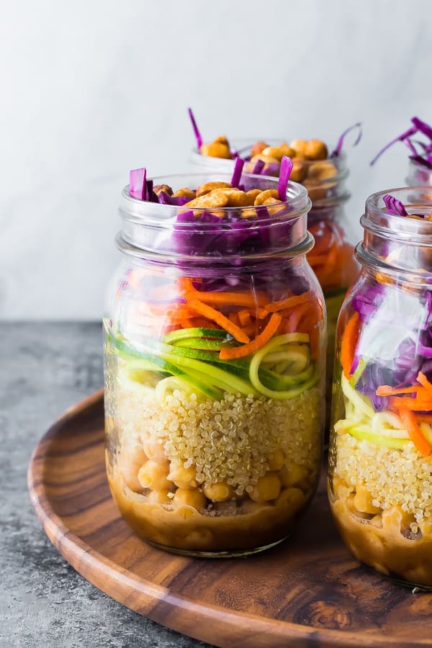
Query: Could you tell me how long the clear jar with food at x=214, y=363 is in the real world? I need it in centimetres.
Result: 13.4 centimetres
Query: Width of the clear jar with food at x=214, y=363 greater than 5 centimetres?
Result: yes
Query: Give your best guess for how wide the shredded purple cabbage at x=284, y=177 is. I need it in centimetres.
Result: 0.3 centimetres
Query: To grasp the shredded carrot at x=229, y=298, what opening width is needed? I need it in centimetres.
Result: 0.4 centimetres
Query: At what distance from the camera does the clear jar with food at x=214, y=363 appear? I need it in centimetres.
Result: 44.6 centimetres
